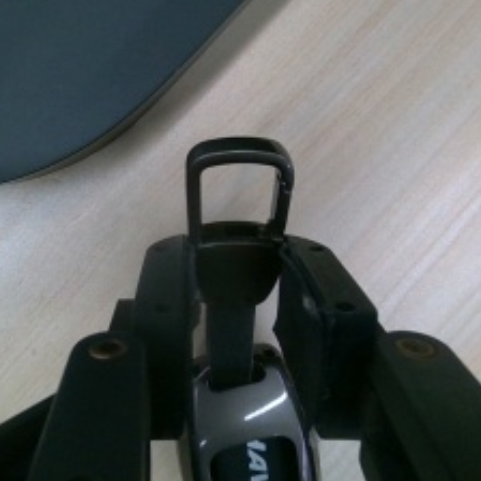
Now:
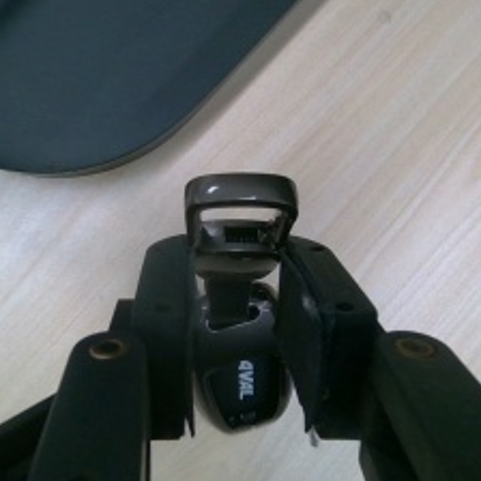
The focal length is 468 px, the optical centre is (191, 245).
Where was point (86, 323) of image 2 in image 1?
[15, 383]
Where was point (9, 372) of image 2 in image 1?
out of view
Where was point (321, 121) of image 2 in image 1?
[340, 106]
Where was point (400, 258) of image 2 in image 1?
[437, 293]
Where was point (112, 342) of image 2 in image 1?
on the gripper
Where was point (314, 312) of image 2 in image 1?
on the gripper
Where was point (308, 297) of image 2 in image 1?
on the gripper
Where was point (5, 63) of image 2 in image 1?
out of view
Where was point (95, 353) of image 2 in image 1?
on the gripper
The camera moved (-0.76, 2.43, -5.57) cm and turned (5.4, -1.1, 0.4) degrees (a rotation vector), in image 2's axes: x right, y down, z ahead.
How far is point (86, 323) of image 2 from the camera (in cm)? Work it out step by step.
In image 1: (15, 383)
Lens distortion: small
With the camera's turn undone = (15, 383) rotated by (-5.4, 1.1, -0.4) degrees = (21, 433)
Parallax in y = 433 - 323 = 110 px
Pixels from centre = 433 - 245 = 188 px
Depth = (focal length × move down - pixels from centre × move ahead) / parallax = (468 × 2.43 - 188 × (-5.57)) / 110 = (1137.24 - (-1047.16)) / 110 = 2184.4 / 110 = 19.9 cm
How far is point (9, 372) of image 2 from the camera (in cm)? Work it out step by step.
In image 1: out of view, so can't triangulate
Depth ≈ 19.6 cm
